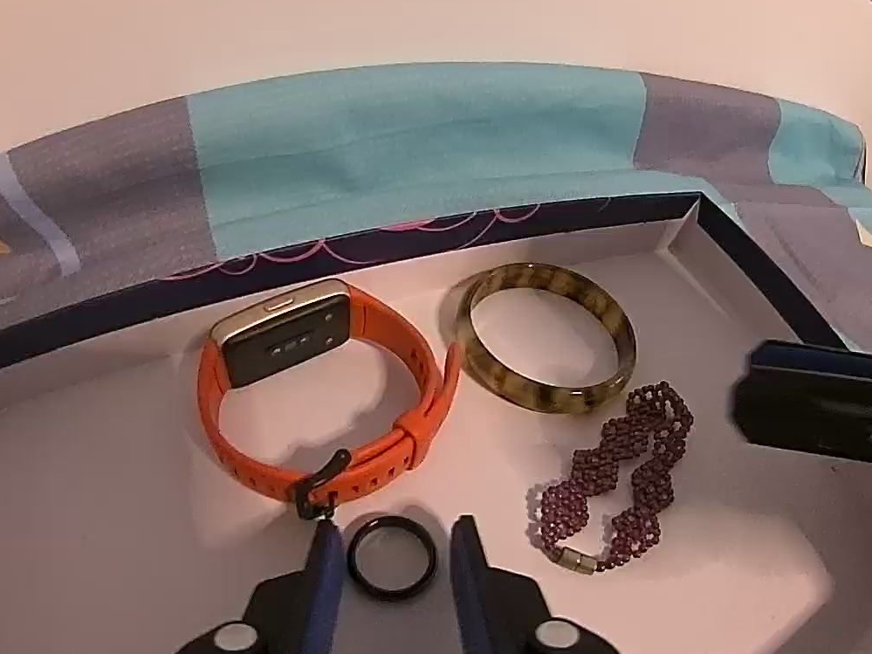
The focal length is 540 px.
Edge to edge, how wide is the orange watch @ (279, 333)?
3 in or so.

